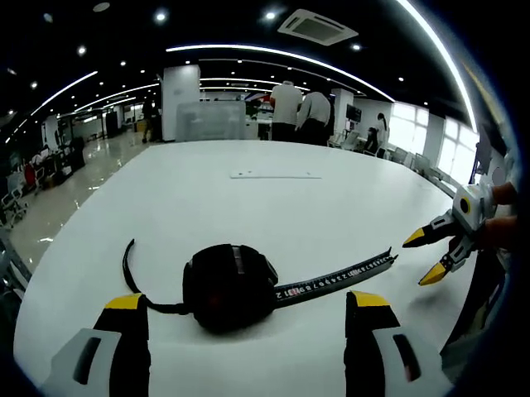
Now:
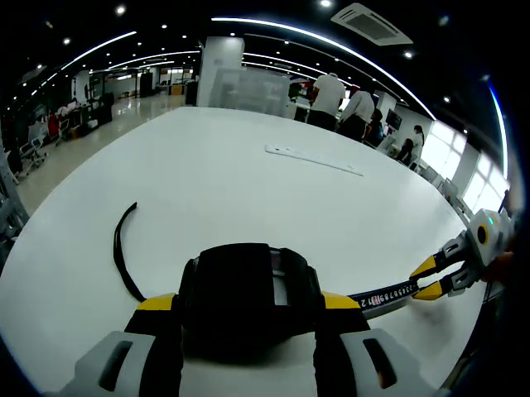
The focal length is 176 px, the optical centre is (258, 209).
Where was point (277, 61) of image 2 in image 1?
[233, 81]
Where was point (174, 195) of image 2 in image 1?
[164, 228]
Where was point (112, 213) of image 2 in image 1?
[116, 251]
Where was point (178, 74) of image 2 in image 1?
[141, 109]
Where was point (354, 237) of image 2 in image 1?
[315, 232]
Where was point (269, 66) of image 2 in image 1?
[226, 87]
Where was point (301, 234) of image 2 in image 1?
[269, 238]
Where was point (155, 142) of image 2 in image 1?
[136, 185]
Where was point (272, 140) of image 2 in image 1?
[235, 165]
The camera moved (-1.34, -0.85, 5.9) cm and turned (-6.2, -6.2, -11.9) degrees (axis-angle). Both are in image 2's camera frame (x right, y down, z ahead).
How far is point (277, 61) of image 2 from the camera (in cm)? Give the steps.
Match in image 1: (233, 81)
Lens distortion: too large to triangulate
Estimated depth: about 429.5 cm
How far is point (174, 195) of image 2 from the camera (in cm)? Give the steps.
Match in image 1: (164, 228)
Lens distortion: too large to triangulate
Estimated depth: about 22.4 cm
